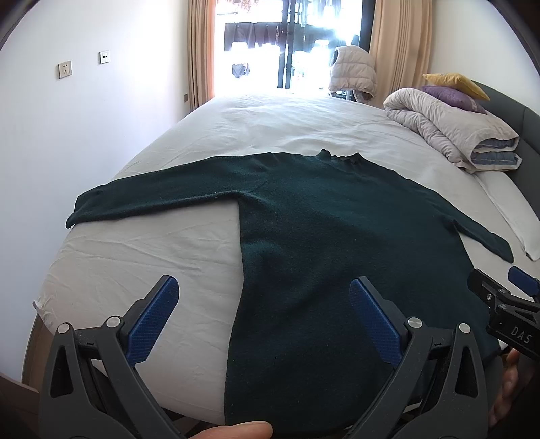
Question: i need the depth for the spot at pixel (302,107)
I need it in meters.
Answer: 1.085 m

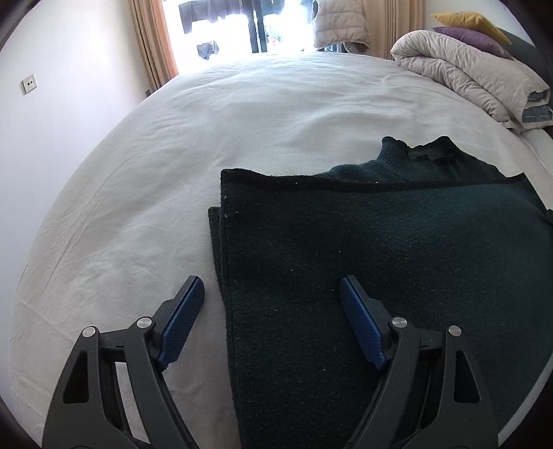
Question: i need the depth for the spot at pixel (204,153)
I need it in meters.
Answer: 0.234 m

